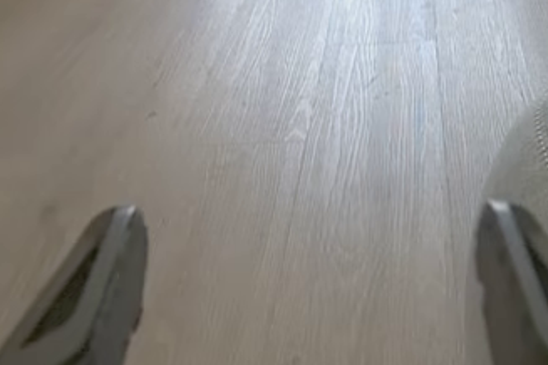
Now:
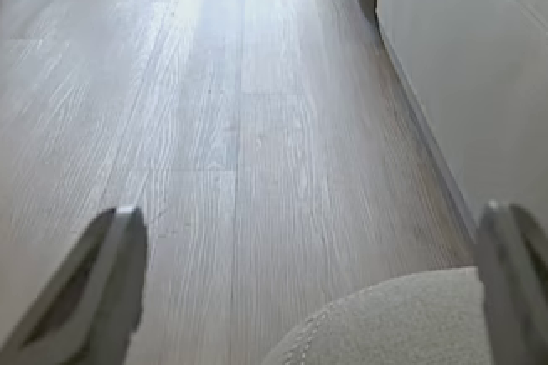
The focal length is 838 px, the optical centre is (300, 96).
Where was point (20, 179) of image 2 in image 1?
[249, 56]
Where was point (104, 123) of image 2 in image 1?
[312, 6]
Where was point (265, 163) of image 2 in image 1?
[463, 32]
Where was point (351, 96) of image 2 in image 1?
out of view
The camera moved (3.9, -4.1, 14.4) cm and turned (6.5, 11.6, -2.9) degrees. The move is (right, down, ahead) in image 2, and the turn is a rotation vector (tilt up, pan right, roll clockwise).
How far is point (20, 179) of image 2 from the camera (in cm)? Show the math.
Same point in image 1: (249, 56)
Lens distortion: small
Without the rotation = (249, 56) rotated by (-6.5, -11.6, 2.9) degrees = (74, 145)
Shift in x = 74 - 20 = 54 px
Pixels from centre = 74 - 300 = -226 px
Depth = (focal length * move right - pixels from centre * move ahead) / shift = (838 * 3.9 - (-226) * 14.4) / 54 = (3268.2 - (-3254.4)) / 54 = 6522.6 / 54 = 120.8 cm
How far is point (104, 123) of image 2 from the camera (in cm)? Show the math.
Same point in image 1: (312, 6)
Lens distortion: small
Without the rotation = (312, 6) rotated by (-6.5, -11.6, 2.9) degrees = (143, 97)
Shift in x = 143 - 104 = 39 px
Pixels from centre = 143 - 300 = -157 px
Depth = (focal length * move right - pixels from centre * move ahead) / shift = (838 * 3.9 - (-157) * 14.4) / 39 = (3268.2 - (-2260.8)) / 39 = 5529 / 39 = 141.8 cm
